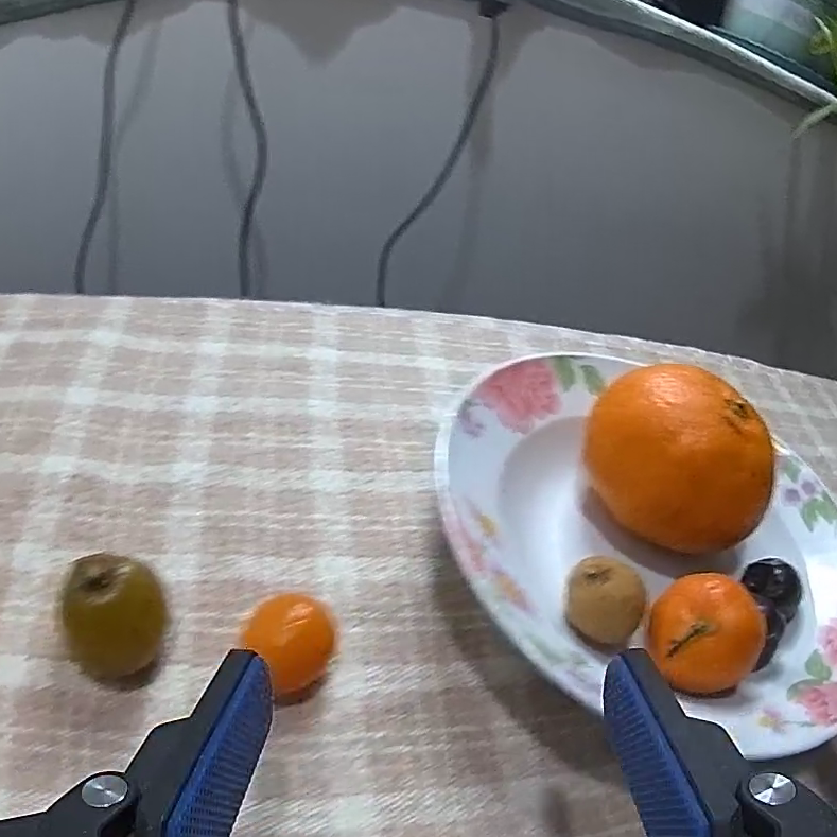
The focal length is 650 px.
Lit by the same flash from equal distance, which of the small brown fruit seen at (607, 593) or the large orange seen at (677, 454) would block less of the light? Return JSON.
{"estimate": "the small brown fruit"}
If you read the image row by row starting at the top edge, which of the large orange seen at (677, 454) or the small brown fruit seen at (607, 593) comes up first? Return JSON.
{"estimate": "the large orange"}
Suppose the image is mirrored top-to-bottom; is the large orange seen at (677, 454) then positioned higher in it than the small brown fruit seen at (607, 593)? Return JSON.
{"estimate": "no"}
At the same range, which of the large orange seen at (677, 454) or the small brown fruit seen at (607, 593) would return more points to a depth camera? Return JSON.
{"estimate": "the large orange"}
